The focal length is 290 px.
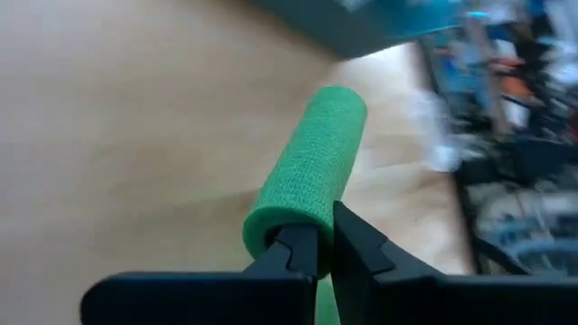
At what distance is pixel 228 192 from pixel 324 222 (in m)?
0.120

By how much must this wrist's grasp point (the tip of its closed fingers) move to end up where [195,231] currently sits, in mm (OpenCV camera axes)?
(-66, 20, 62)

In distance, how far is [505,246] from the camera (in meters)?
0.545

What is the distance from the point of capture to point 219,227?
0.183m

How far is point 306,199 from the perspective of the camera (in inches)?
3.44

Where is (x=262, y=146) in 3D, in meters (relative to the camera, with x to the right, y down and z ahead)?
(-0.022, -0.014, 0.225)

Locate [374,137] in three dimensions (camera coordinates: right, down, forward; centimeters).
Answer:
(10.5, -3.4, 36.8)

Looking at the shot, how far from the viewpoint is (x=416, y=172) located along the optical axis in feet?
1.477

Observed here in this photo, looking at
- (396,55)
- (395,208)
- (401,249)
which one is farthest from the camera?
(396,55)

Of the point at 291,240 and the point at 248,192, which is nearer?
the point at 291,240

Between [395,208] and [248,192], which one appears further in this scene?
[395,208]

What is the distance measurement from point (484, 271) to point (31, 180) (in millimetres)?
690

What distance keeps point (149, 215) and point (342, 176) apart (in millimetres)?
107

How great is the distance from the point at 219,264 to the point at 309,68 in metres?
0.206

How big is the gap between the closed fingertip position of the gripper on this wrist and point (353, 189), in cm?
20.5

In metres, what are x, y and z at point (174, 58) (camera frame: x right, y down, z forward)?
(-0.074, -0.068, 0.185)

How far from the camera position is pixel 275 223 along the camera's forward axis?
0.087 m

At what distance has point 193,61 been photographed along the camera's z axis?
0.196 metres

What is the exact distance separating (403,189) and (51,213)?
0.377m

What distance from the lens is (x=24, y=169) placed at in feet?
0.401

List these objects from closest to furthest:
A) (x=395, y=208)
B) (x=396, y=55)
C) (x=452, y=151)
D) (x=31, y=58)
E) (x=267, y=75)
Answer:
(x=31, y=58)
(x=267, y=75)
(x=395, y=208)
(x=396, y=55)
(x=452, y=151)

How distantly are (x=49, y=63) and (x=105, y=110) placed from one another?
0.098ft

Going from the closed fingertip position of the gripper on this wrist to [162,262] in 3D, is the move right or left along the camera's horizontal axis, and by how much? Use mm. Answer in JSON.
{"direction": "left", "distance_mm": 78}

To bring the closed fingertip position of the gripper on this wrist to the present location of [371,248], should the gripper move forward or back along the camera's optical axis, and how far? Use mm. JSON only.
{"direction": "back", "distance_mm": 41}

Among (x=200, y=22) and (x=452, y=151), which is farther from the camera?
(x=452, y=151)

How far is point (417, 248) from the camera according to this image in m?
0.394

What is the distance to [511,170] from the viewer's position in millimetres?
538
